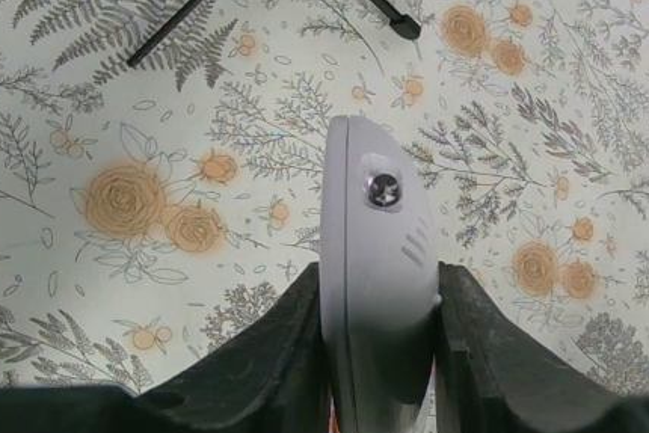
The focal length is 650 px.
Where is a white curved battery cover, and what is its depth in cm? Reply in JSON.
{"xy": [379, 299], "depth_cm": 10.7}
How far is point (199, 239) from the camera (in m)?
0.378
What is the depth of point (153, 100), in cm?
37.9
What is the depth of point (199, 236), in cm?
37.8
